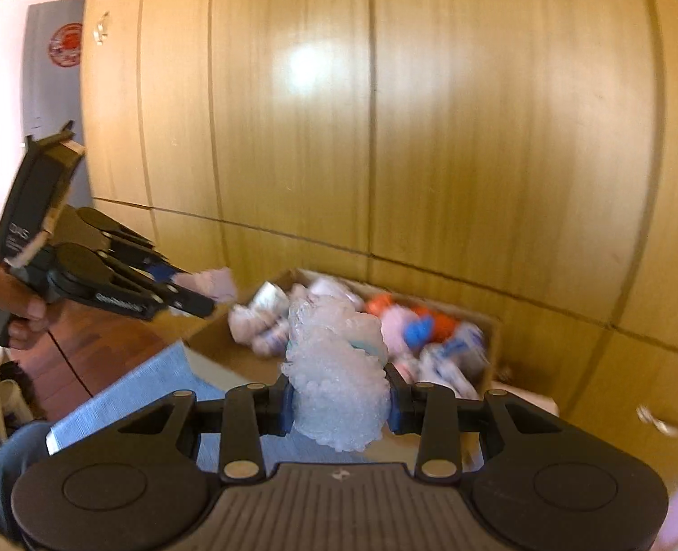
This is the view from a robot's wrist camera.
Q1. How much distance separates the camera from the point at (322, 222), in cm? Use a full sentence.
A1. The camera is separated from the point at (322, 222) by 46.1 centimetres.

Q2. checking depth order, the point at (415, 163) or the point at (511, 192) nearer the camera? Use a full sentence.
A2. Depth-wise, of the point at (415, 163) and the point at (511, 192), the nearer is the point at (511, 192).

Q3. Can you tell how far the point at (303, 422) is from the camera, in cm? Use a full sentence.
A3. From the look of it, the point at (303, 422) is 10.4 centimetres from the camera.

